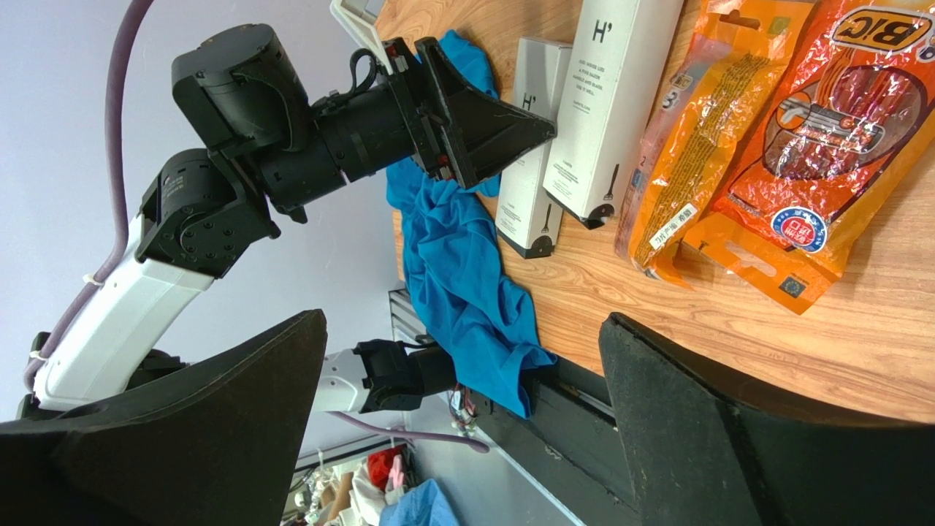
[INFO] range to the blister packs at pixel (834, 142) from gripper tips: 18 centimetres
